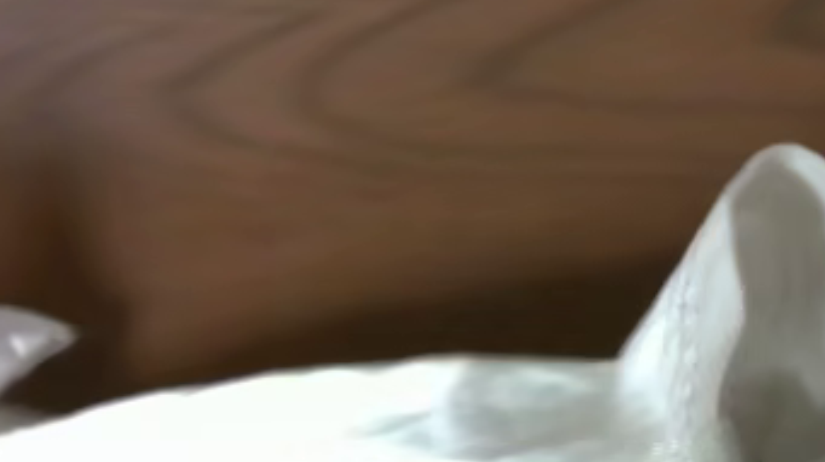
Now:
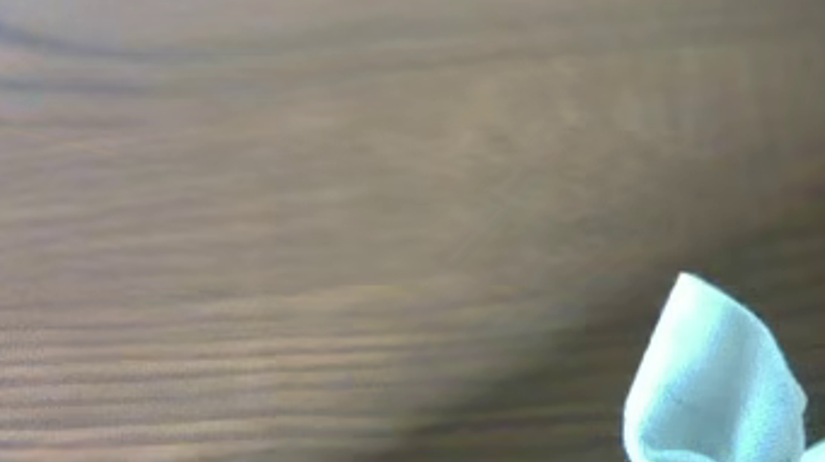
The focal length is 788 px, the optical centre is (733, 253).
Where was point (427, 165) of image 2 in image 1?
[600, 255]
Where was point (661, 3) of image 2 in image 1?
[820, 141]
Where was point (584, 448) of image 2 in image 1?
out of view
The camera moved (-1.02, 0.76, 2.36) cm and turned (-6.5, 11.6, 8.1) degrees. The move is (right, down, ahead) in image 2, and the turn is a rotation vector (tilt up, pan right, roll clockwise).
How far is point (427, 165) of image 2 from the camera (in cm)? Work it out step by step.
In image 1: (600, 255)
Lens distortion: small
Corrected for the turn = (600, 255) rotated by (6.5, -11.6, -8.1) degrees = (422, 195)
Disparity in y = 195 - 165 = 30 px
Pixels from centre = 195 - 253 = -58 px
Depth = (focal length · move down - pixels from centre · move ahead) / disparity = (788 · 0.76 - (-58) · 2.36) / 30 = (598.88 - (-136.88)) / 30 = 735.76 / 30 = 24.5 cm
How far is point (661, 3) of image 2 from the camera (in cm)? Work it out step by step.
In image 1: (820, 141)
Lens distortion: small
Corrected for the turn = (820, 141) rotated by (6.5, -11.6, -8.1) degrees = (637, 48)
Disparity in y = 48 - 3 = 45 px
Pixels from centre = 48 - 253 = -205 px
Depth = (focal length · move down - pixels from centre · move ahead) / disparity = (788 · 0.76 - (-205) · 2.36) / 45 = (598.88 - (-483.8)) / 45 = 1082.68 / 45 = 24.1 cm
